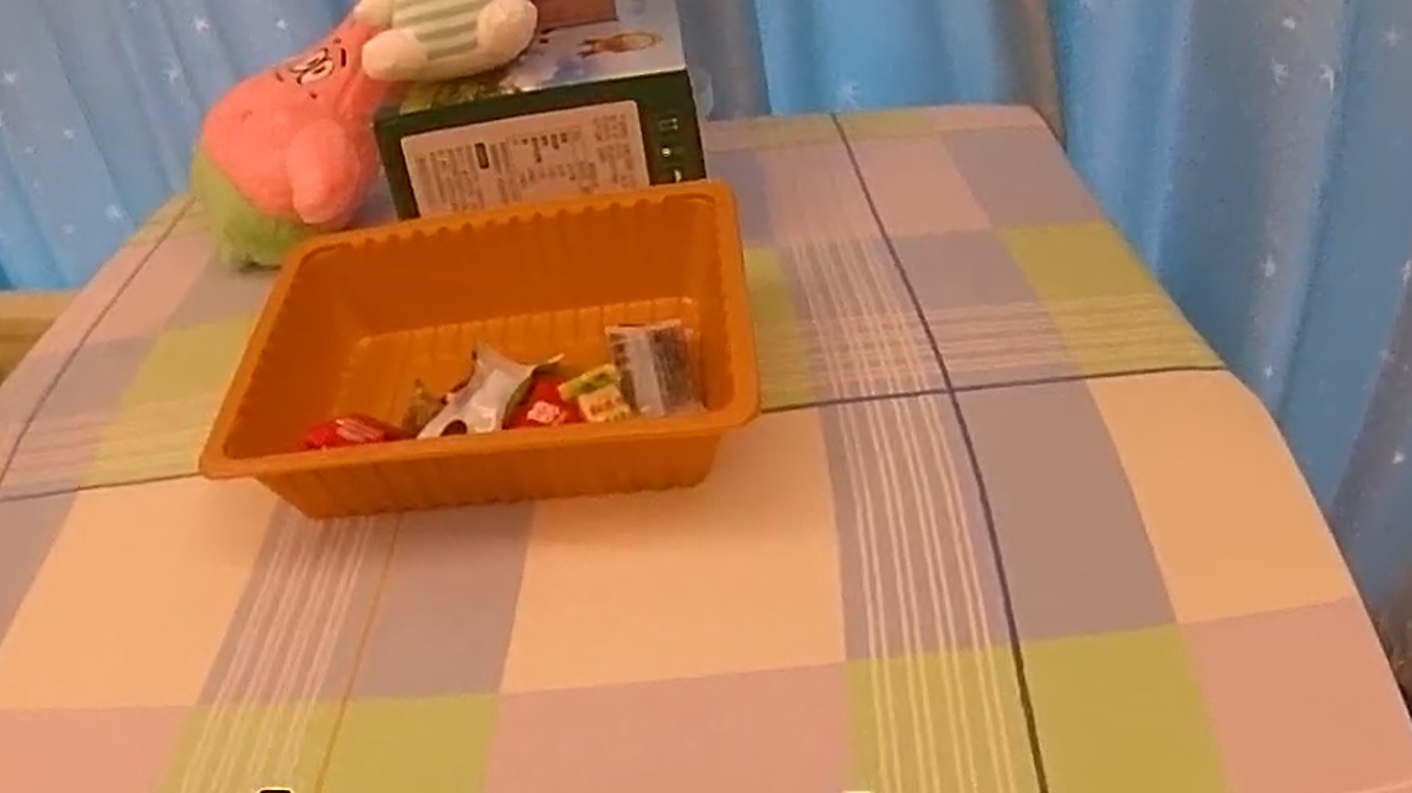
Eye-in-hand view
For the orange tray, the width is 27.6cm.
